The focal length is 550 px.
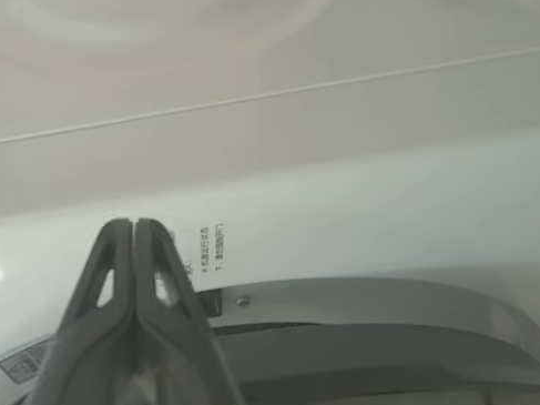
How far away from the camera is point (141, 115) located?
192 millimetres

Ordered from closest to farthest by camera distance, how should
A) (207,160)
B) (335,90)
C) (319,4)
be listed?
(207,160), (335,90), (319,4)

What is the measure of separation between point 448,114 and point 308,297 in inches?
3.16

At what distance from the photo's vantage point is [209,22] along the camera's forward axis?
0.781ft

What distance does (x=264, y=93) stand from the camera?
203 mm

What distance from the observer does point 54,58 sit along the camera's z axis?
0.217 m

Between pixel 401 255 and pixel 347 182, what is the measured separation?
4.8cm

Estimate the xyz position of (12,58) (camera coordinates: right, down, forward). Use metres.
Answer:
(-0.109, -0.062, 0.217)

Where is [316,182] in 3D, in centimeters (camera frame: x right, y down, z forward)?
(1.3, -0.6, 18.0)

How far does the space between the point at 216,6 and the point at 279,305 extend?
13.3cm

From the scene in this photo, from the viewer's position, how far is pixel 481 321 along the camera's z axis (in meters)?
0.261

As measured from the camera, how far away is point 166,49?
0.222m

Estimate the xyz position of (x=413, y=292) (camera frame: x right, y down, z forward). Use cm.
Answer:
(5.2, 3.4, 23.7)

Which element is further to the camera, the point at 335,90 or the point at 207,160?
the point at 335,90

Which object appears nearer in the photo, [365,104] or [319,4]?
[365,104]

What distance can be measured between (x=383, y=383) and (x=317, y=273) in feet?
0.130

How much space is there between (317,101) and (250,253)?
0.190ft

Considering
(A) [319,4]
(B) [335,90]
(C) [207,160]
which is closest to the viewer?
(C) [207,160]

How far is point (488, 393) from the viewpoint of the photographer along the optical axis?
0.211m

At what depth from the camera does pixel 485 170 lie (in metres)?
0.192

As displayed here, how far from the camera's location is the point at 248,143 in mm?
185

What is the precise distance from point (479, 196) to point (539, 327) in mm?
111
